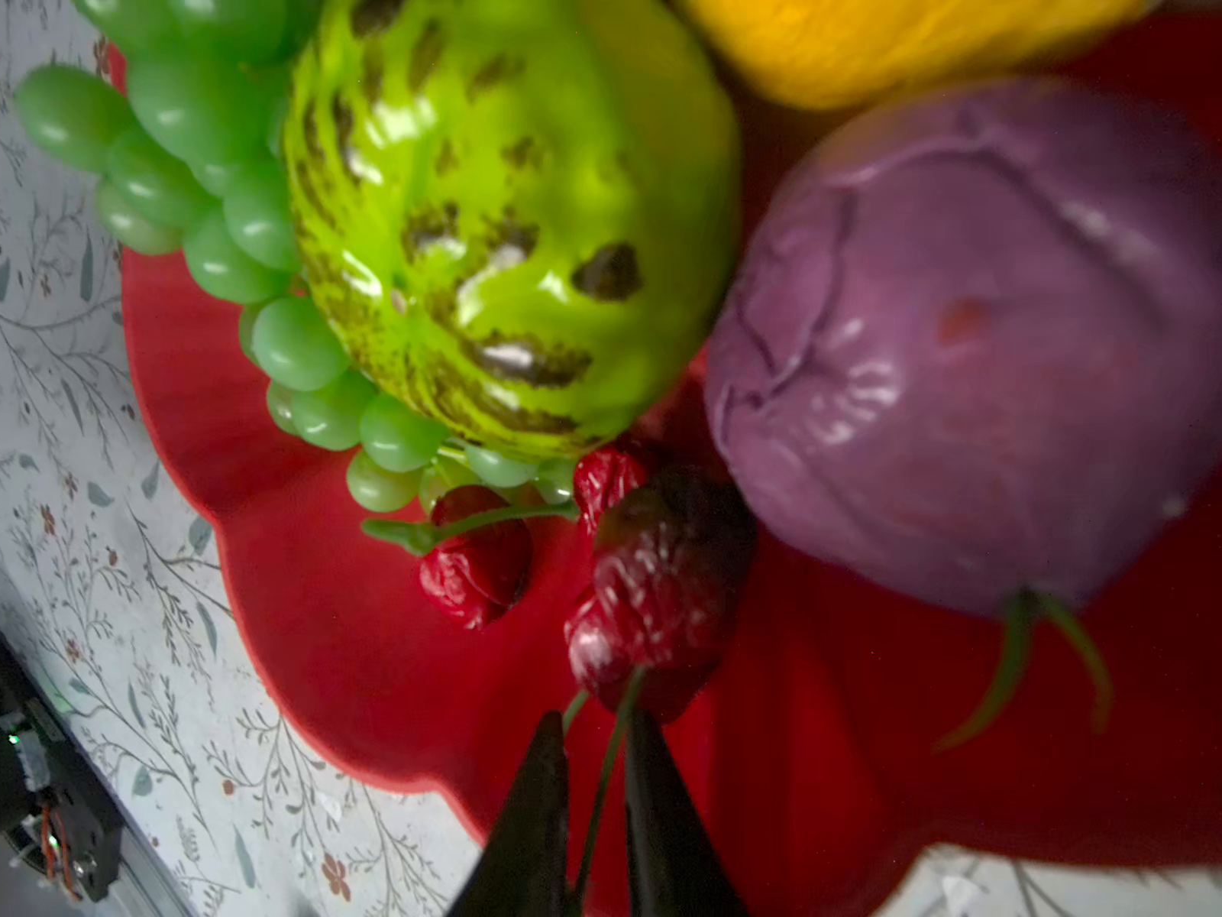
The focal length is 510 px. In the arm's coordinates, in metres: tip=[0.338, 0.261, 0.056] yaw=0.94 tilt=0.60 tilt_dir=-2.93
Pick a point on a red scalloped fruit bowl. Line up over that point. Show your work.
Red scalloped fruit bowl: pixel (1202, 647)
Going straight down, the gripper lands at: (673, 639)
Gap right in the picture ≈ 0.078 m
Gap up in the picture ≈ 0.032 m
Picture right, in the arm's axes = (cos(yaw), sin(yaw)) = (cos(0.94), sin(0.94)) = (0.590, 0.808)
Picture up, in the arm's axes = (-sin(yaw), cos(yaw)) = (-0.808, 0.590)
Move = gap right * picture right + gap up * picture up = 0.078 * (0.590, 0.808) + 0.032 * (-0.808, 0.590) = (0.020, 0.082) m
Target = tip + move = (0.338, 0.261) + (0.020, 0.082) = (0.358, 0.343) m
Distance to move = sqrt(0.020^2 + 0.082^2) = 0.084 m
Lined up already (within 0.02 m)? 0.084 >= 0.02, so no
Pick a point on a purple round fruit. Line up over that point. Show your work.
Purple round fruit: pixel (994, 341)
Going straight down, the gripper lands at: (673, 639)
Gap right in the picture ≈ 0.052 m
Gap up in the picture ≈ 0.063 m
Picture right, in the arm's axes = (cos(yaw), sin(yaw)) = (cos(0.94), sin(0.94)) = (0.590, 0.808)
Picture up, in the arm's axes = (-sin(yaw), cos(yaw)) = (-0.808, 0.590)
Move = gap right * picture right + gap up * picture up = 0.052 * (0.590, 0.808) + 0.063 * (-0.808, 0.590) = (-0.020, 0.079) m
Target = tip + move = (0.338, 0.261) + (-0.020, 0.079) = (0.318, 0.340) m
Distance to move = sqrt((-0.020)^2 + 0.079^2) = 0.081 m
Lined up already (within 0.02 m)? 0.081 >= 0.02, so no
